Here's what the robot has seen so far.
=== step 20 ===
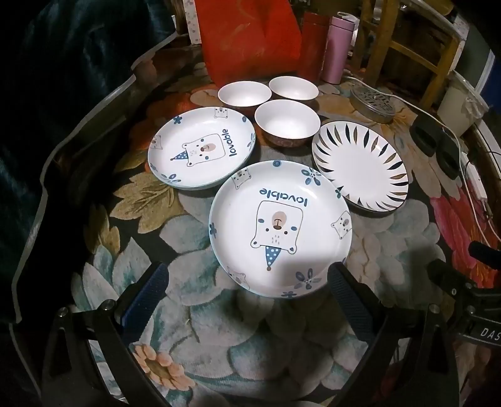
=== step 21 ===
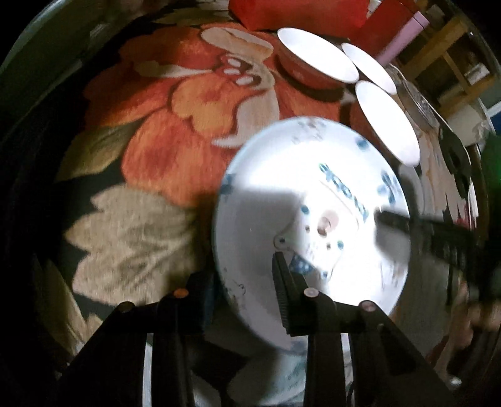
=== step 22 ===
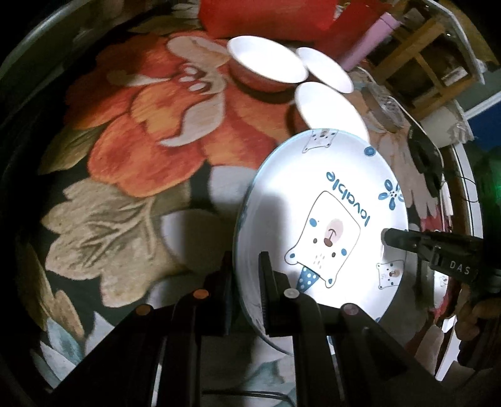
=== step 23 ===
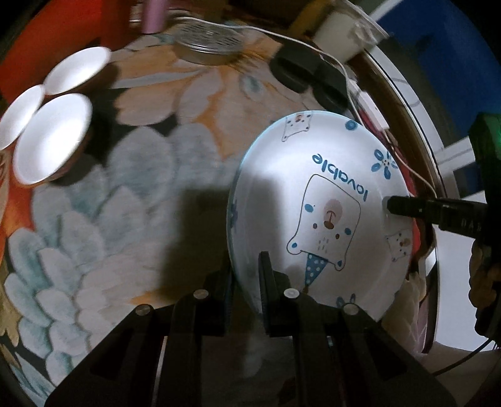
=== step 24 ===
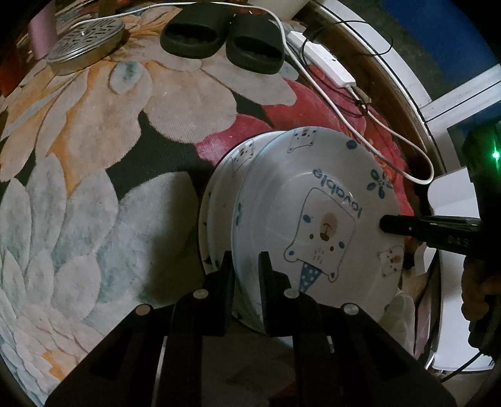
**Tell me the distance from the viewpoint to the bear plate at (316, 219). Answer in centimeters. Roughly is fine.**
16 cm

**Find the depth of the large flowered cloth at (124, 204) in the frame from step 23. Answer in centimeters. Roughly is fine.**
17 cm

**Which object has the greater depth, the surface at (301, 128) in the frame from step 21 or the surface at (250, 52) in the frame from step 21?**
the surface at (250, 52) in the frame from step 21

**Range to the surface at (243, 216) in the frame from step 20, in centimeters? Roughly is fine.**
26 cm

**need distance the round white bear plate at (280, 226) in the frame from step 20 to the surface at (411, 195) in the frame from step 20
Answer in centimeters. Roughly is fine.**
29 cm

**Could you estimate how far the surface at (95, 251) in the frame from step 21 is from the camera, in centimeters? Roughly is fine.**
11 cm

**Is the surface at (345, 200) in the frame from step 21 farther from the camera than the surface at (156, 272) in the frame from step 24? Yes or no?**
yes

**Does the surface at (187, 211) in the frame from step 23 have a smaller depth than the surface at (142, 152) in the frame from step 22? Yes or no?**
no

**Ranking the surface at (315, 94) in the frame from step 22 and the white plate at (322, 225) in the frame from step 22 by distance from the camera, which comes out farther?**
the surface at (315, 94) in the frame from step 22

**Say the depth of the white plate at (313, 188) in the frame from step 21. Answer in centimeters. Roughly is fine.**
16 cm

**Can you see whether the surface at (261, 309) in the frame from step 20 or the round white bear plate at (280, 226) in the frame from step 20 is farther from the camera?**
the round white bear plate at (280, 226) in the frame from step 20

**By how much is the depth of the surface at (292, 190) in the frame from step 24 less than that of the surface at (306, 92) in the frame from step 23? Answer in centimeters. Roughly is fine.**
19 cm

